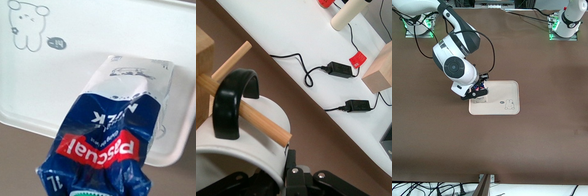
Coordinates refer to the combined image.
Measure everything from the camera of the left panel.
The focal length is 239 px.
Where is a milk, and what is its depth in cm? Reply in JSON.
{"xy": [115, 140], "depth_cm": 13.3}
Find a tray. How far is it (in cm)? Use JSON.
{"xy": [42, 85], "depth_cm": 35.4}
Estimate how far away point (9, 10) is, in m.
0.323
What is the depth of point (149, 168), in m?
0.366
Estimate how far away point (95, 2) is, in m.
0.296
